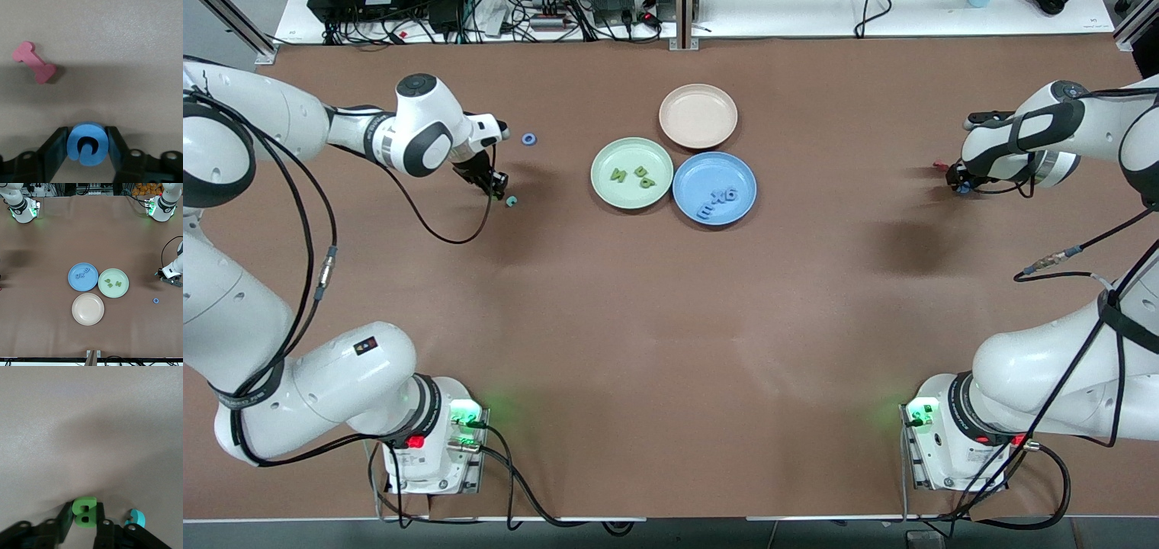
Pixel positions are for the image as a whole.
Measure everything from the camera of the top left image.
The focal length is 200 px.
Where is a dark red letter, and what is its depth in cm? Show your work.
Position in the image: (34, 62)
Edges: (18, 46), (50, 78)
Apparent span = √((50 − 18)² + (78 − 46)²) = 45 px
Physical span ≈ 3.1 cm
Distance from the camera = focal length × physical span / apparent span = 200 × 3.1 / 45 = 13.8 cm
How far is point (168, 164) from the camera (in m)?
0.102
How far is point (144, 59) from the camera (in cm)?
14.7
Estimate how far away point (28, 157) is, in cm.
11.3
